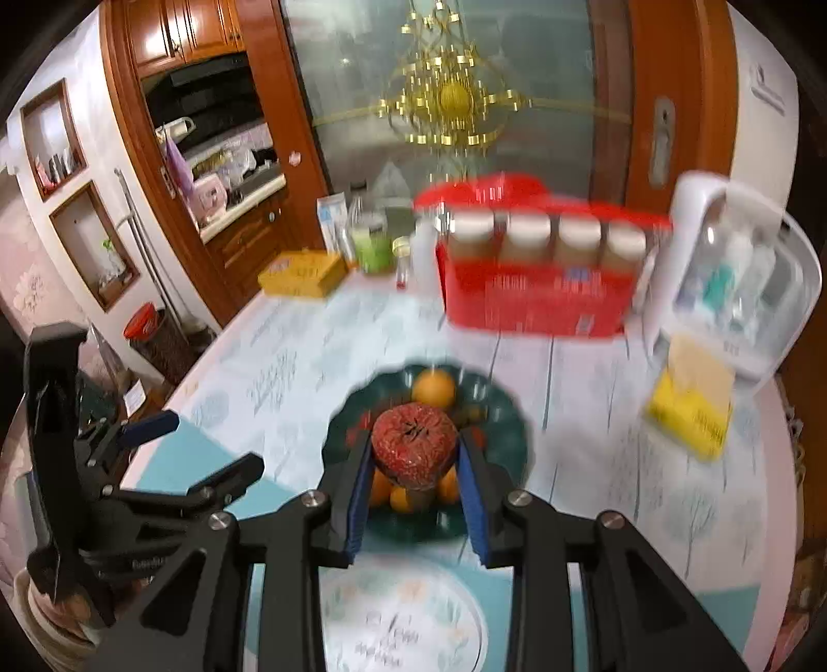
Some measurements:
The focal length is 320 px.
In a swap of the yellow tissue pack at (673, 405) and the small rough red fruit at (414, 437), is the yellow tissue pack's trip across the image toward the right or left?
A. left B. right
A
Someone told to hand over the right one of the small rough red fruit at (414, 437) and the yellow tissue pack, as seen in this photo, gives the small rough red fruit at (414, 437). Was that wrong?
A. yes B. no
A
If the true camera distance of the yellow tissue pack were mistakenly recorded as the distance of the small rough red fruit at (414, 437), would the recorded value for the small rough red fruit at (414, 437) be too low or too high?
A. too low B. too high
B
